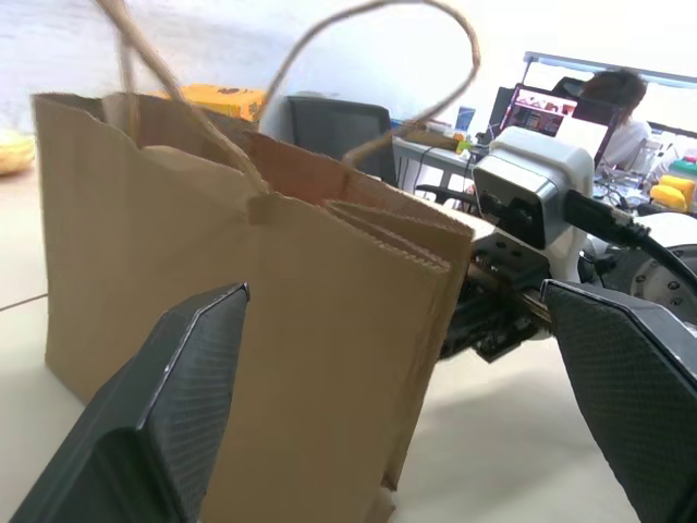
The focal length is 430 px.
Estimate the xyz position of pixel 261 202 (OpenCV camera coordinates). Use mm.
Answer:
(-31, -21, 150)

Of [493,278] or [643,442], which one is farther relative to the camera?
[493,278]

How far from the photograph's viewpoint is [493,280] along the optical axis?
0.716 feet

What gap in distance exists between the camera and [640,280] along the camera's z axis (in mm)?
248

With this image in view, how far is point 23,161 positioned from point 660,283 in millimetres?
669

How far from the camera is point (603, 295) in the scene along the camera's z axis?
0.276ft

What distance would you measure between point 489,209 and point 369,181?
2.77 inches

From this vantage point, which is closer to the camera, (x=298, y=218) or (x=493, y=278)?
(x=298, y=218)

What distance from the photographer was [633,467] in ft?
0.23

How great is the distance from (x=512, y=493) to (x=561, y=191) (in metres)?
0.19

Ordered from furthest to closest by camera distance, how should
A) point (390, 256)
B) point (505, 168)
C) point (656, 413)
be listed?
1. point (505, 168)
2. point (390, 256)
3. point (656, 413)

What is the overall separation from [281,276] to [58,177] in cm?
14.2

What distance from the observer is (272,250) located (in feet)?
0.49

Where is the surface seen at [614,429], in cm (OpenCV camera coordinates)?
(4.6, 2.9, 7.4)

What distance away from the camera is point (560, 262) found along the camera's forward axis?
8.79 inches

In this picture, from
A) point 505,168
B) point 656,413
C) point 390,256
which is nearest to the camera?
point 656,413

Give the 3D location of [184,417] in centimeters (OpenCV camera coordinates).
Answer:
(-2.5, 2.4, 6.5)

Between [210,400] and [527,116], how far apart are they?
1386 millimetres

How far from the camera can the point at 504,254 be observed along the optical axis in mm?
224

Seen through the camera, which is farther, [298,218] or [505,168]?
[505,168]

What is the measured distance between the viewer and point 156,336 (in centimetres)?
7.0

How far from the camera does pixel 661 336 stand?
6.8 cm
